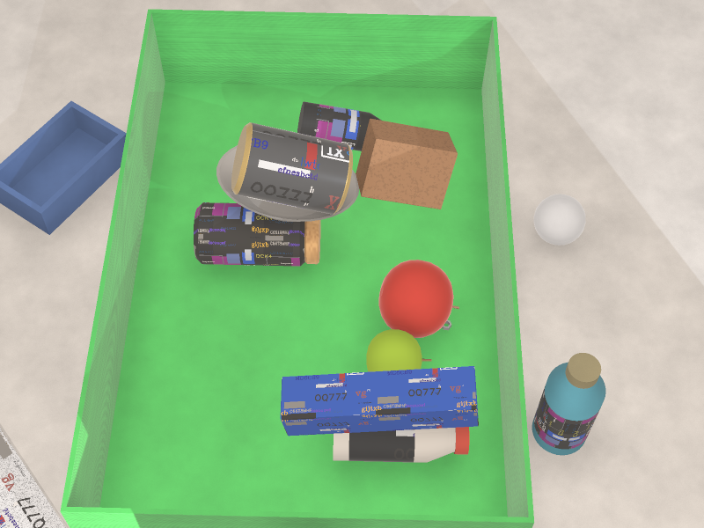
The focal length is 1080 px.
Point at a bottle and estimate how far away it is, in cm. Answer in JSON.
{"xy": [334, 123], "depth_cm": 119.1}
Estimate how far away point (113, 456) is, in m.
1.067
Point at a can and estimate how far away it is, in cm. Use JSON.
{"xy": [291, 169], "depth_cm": 106.6}
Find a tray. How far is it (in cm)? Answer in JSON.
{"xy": [60, 166], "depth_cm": 126.5}
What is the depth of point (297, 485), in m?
1.053
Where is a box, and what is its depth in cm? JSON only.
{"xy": [406, 164], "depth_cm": 112.4}
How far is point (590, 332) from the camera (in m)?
1.153
